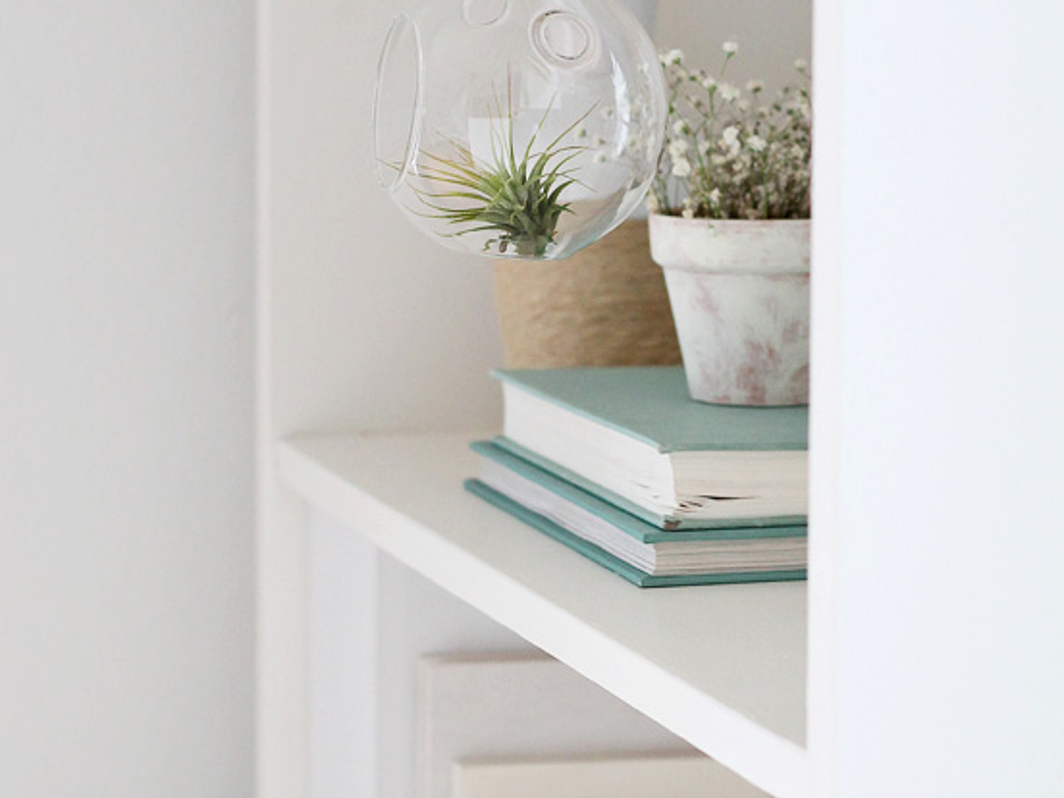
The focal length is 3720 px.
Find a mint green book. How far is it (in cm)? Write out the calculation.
Position in the image: (619, 561)
Endpoints: (465, 484), (802, 579)
Apparent span = √((802 − 465)² + (579 − 484)²) = 350 px
Real span ≈ 12.6 cm
Depth = focal length × real span ÷ apparent span = 3720 × 12.6 ÷ 350 = 133.9 cm
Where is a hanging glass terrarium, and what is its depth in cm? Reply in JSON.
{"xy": [521, 95], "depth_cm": 131.4}
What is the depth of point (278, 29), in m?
1.686
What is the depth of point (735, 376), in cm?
143.0
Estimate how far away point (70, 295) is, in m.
1.778
